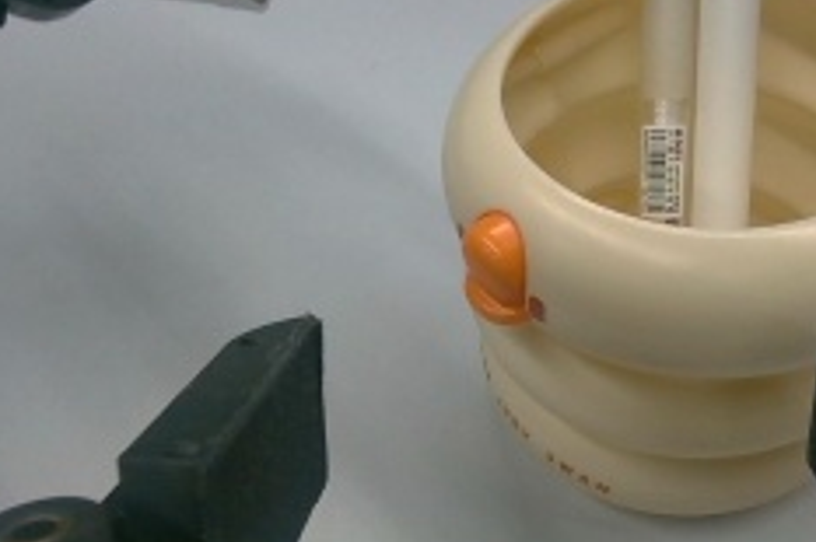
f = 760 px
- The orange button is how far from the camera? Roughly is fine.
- Approx. 13 cm
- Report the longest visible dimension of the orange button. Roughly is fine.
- Approx. 2 cm
